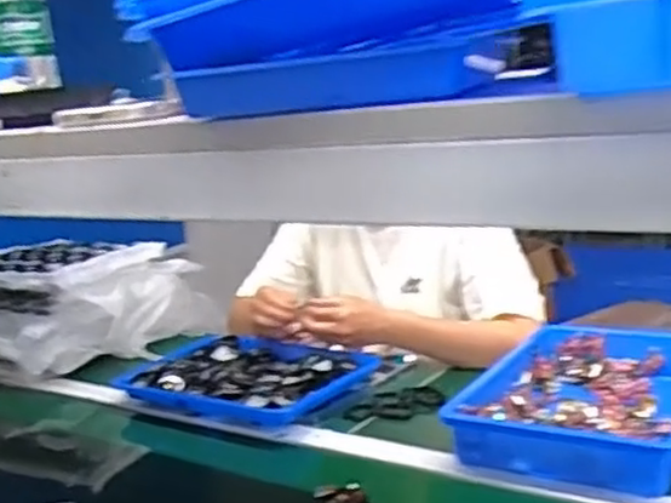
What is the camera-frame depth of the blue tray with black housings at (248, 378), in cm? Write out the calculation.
Opposite edges: (115, 384), (381, 358)
Physical size across the line of sight ≈ 38.7 cm
Size in pixels = √((381 - 115)² + (384 - 358)²) = 267 px
Focal length ≈ 850 px
Depth = focal length · physical size / size in pixels = 850 · 38.7 / 267 = 123.2 cm
